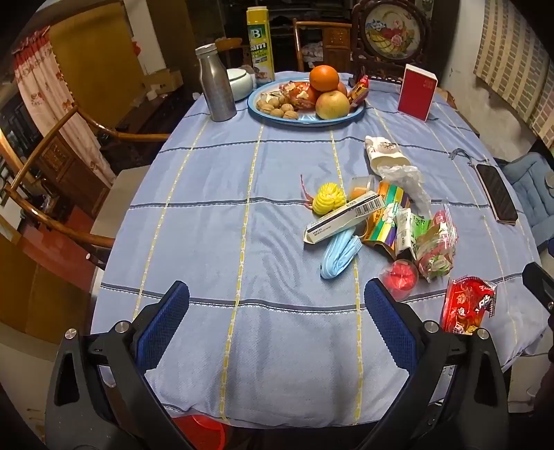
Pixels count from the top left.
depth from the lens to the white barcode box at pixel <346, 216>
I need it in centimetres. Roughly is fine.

25 cm

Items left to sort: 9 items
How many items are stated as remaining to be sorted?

There are 9 items left to sort.

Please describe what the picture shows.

Two black gripper arms with blue pads reach over a cloth-covered table that holds a plate of fruit and nuts, a metal bottle, a tall yellow can, a phone and a cluster of assorted wrappers and small items.

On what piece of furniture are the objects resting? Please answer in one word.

Table

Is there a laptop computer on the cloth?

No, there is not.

